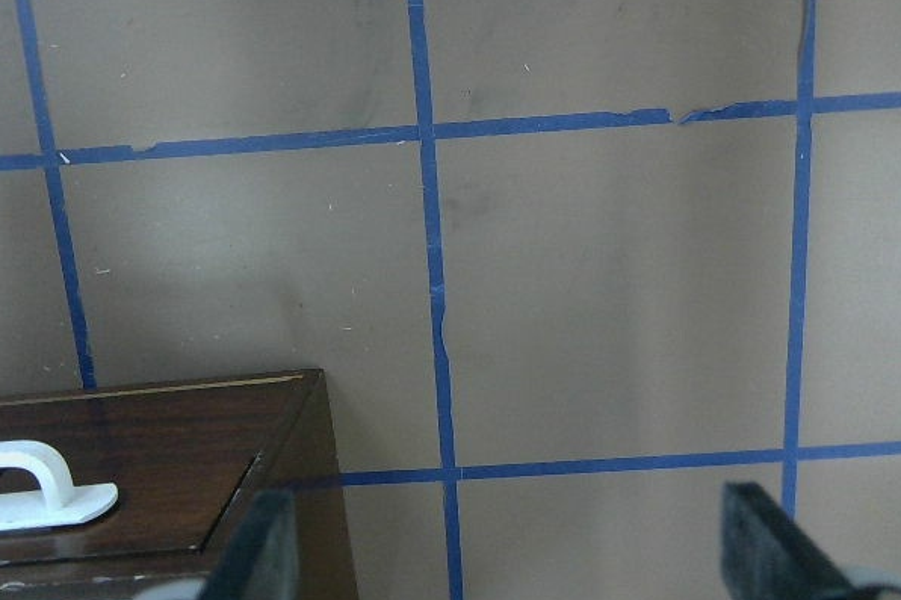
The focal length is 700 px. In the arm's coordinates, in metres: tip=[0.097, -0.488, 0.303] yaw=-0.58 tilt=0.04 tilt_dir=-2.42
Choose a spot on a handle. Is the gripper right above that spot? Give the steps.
Handle: pixel (62, 502)
Where the gripper would land: (477, 266)
Error right in the image ≈ -0.194 m
Error up in the image ≈ -0.078 m
Image right, in the arm's axes = (cos(yaw), sin(yaw)) = (cos(-0.58), sin(-0.58)) = (0.836, -0.548)
Image up, in the arm's axes = (-sin(yaw), cos(yaw)) = (0.548, 0.836)
Move = error right × image right + error up × image up = -0.194 × (0.836, -0.548) + (-0.078) × (0.548, 0.836) = (-0.205, 0.041) m
Goal = tip + move = (0.097, -0.488) + (-0.205, 0.041) = (-0.108, -0.447) m
Distance to move = √((-0.205)² + 0.041²) = 0.209 m
Lined up (within 0.02 m)? 0.209 ≥ 0.02, so no
